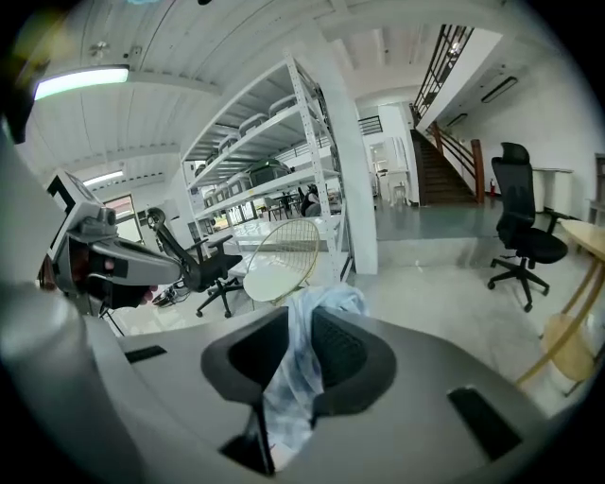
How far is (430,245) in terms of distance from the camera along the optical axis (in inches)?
43.23

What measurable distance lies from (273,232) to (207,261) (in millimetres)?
968

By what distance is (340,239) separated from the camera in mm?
1114

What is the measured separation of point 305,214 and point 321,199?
2229mm

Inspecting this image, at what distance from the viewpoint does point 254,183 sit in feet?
3.970

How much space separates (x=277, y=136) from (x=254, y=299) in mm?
1251

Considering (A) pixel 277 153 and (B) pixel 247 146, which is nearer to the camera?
(B) pixel 247 146

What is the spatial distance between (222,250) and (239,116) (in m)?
1.367

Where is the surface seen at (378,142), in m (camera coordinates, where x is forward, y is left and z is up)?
(5.083, -3.300, 4.235)

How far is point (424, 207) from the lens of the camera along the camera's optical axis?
7.125 feet

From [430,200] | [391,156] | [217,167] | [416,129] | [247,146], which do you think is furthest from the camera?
[416,129]

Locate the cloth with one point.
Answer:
(286, 392)

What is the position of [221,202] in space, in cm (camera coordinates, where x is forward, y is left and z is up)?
(132.8, 83.6, 37.6)

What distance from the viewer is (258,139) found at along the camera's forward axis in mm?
1017

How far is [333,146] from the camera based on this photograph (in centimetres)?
113.3

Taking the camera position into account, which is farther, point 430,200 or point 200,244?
point 430,200

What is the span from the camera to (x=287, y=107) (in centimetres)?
82.3

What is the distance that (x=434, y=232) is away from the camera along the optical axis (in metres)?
1.194
